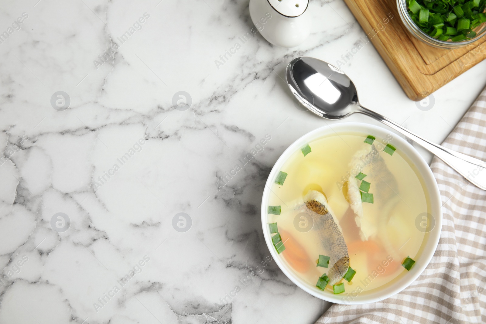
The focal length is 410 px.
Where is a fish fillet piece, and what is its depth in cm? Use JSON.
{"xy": [378, 187], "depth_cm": 33.4}
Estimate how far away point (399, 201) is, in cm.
33.4
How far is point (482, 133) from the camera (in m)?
0.361
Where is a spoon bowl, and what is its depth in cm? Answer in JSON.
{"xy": [322, 88], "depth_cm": 34.9}
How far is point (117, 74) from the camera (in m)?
0.349
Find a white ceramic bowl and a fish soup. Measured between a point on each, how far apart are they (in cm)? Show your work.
White ceramic bowl: pixel (429, 237), depth ≈ 32.1 cm
Fish soup: pixel (349, 213), depth ≈ 33.0 cm
Gap across the image ≈ 6.3 cm
Depth gap = 33.0 − 32.1 = 0.9 cm
Total distance = √(gap across the image² + depth gap²) = √(6.3² + 0.9²) = 6.4 cm
